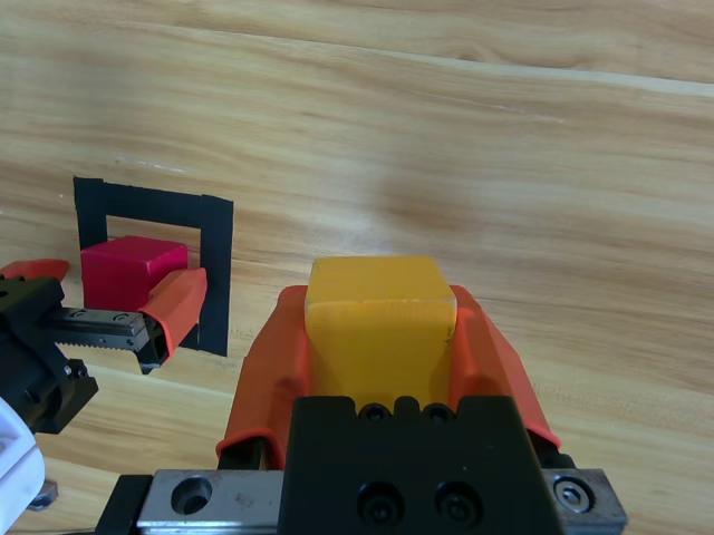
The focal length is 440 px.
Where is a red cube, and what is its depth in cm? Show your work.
Pixel: (123, 268)
Edge pixels: (81, 274), (167, 274)
Apparent size = 167 − 81 = 86 px
Real size ≈ 4.4 cm
Depth = focal length × real size ÷ apparent size = 440 × 4.4 ÷ 86 = 22.5 cm
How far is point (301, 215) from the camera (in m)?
0.248
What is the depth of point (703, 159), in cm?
21.0
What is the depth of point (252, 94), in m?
0.232
